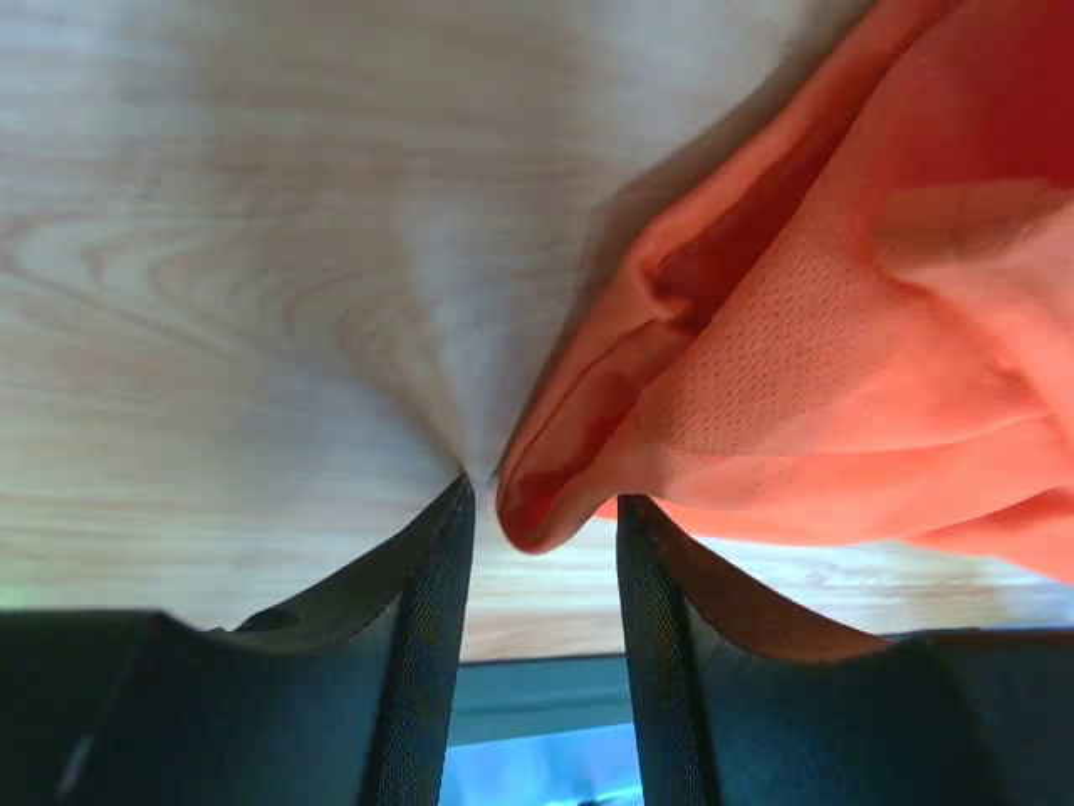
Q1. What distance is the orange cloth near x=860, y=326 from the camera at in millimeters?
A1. Its depth is about 102 millimetres.

